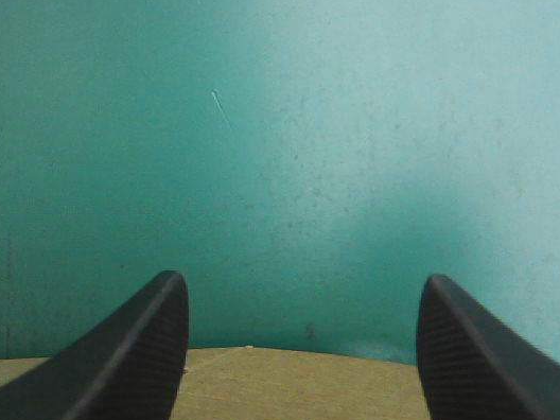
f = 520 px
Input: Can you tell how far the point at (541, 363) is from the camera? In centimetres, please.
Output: 8.4
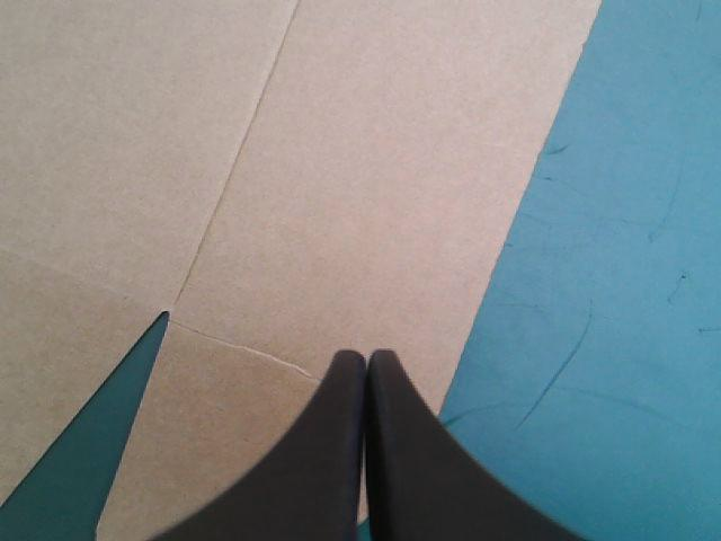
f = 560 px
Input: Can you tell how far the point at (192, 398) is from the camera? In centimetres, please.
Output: 19.2
